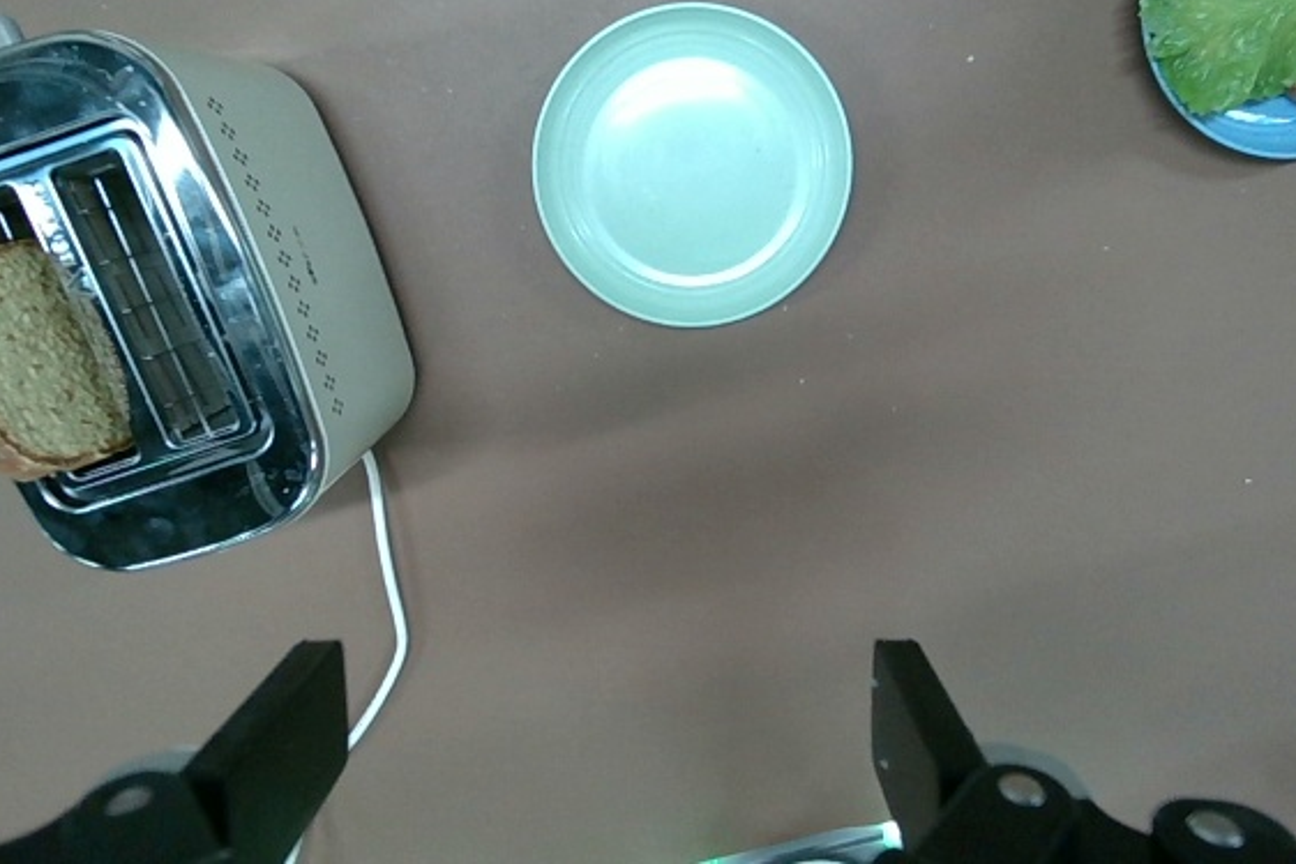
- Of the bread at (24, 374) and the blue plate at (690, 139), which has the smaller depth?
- The bread, by the look of it.
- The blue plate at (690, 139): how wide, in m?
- 0.200 metres or so.
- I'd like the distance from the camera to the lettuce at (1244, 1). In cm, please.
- The camera is 51.7 centimetres from the lettuce at (1244, 1).
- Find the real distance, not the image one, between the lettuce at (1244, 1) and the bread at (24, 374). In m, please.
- 0.671 metres
